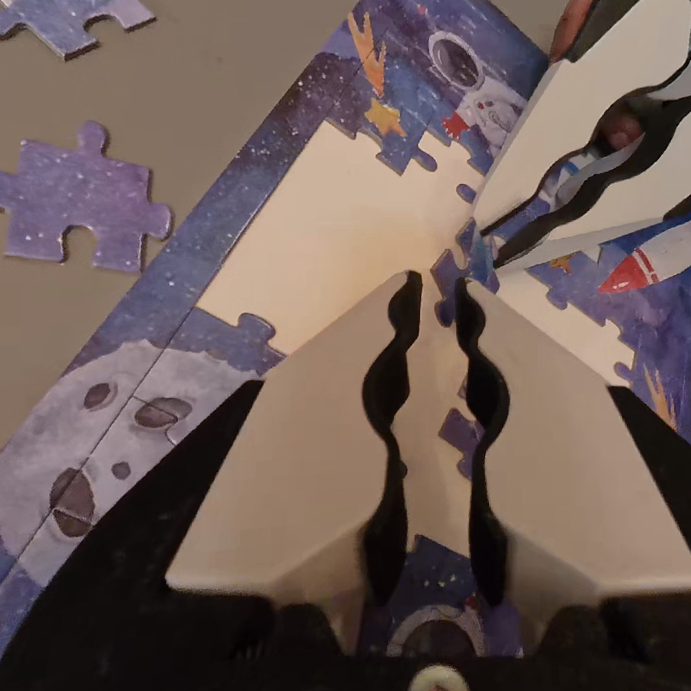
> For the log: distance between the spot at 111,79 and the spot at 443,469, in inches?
Roughly 5.7 inches.
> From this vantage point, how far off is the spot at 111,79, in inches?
6.3 inches, roughly.
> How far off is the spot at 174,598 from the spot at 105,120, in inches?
roughly 5.2 inches
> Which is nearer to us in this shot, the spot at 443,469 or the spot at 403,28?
The spot at 443,469 sits closer.
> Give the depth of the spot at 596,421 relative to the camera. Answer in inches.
Roughly 3.2 inches from the viewpoint.
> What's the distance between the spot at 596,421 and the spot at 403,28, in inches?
Looks like 7.6 inches.
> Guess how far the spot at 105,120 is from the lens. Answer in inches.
6.2 inches or so.
